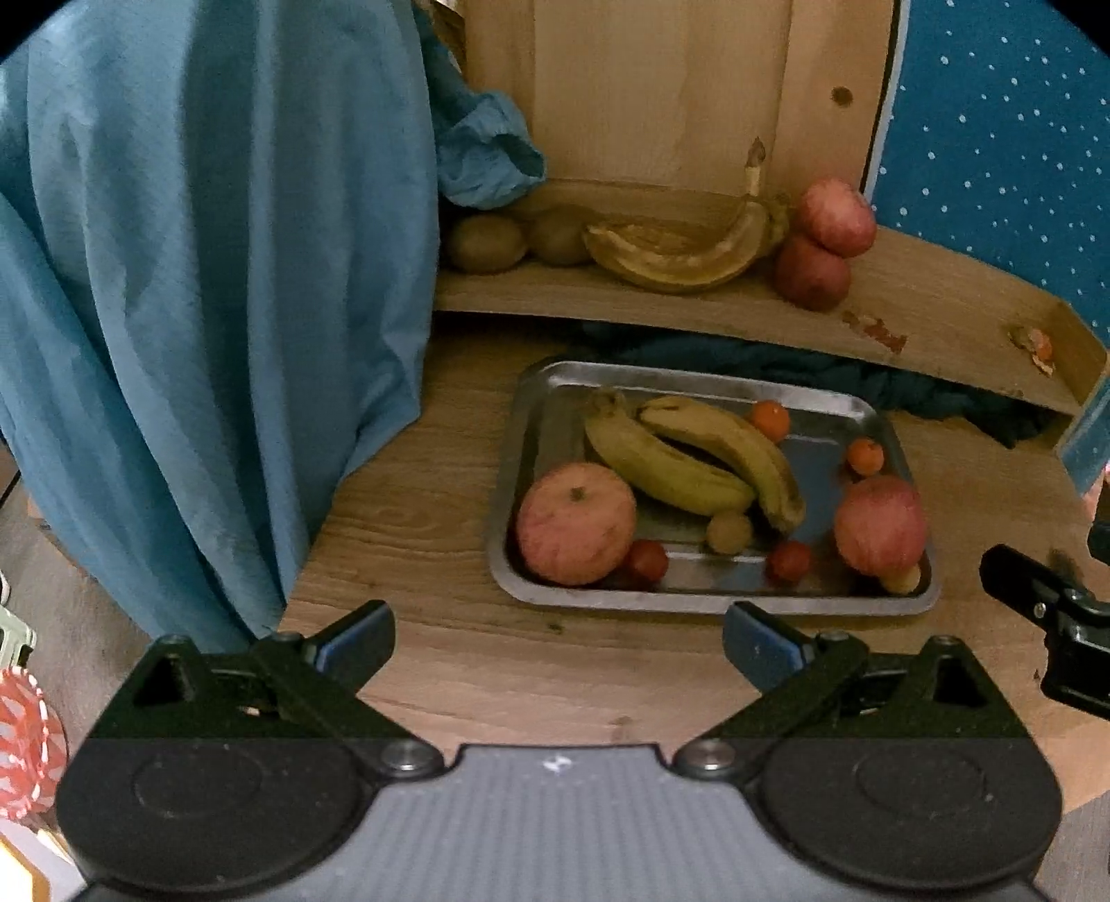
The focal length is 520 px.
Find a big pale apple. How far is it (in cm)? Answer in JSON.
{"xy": [576, 524], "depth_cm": 24.8}
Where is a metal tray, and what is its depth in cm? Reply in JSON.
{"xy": [548, 410], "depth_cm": 36.8}
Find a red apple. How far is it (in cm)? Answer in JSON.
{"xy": [881, 524], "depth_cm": 24.5}
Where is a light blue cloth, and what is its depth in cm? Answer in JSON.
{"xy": [208, 278], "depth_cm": 19.2}
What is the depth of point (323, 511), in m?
0.312
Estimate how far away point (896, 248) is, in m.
0.365
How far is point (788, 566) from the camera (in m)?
0.273
